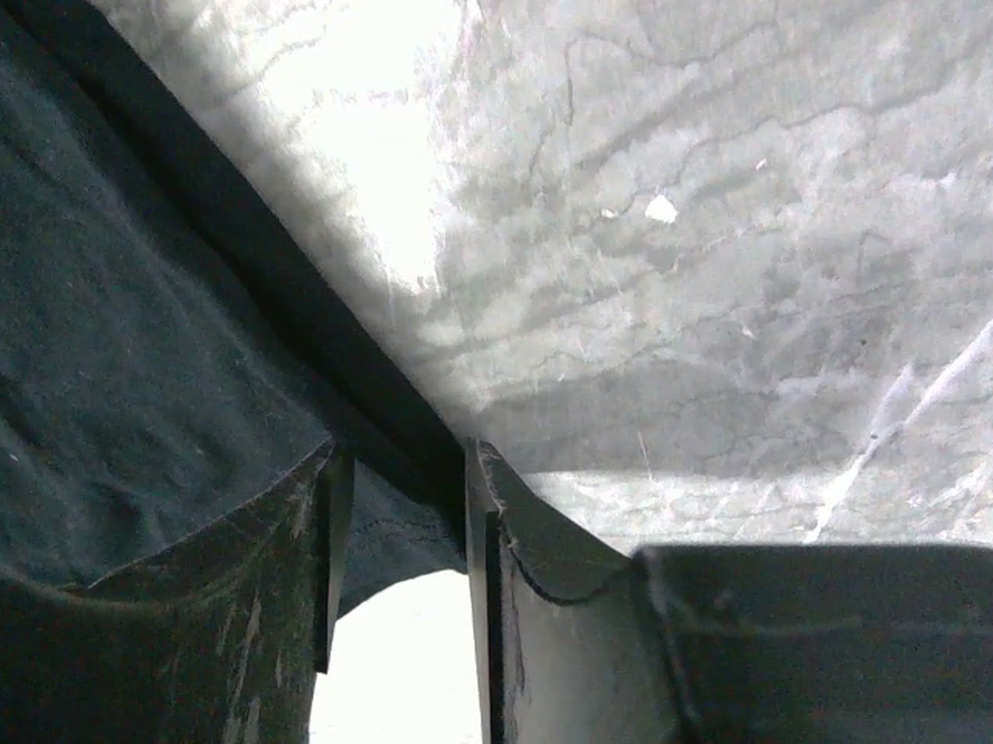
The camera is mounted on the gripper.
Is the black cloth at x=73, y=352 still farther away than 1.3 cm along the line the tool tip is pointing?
Yep.
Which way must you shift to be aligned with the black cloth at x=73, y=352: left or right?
Left.
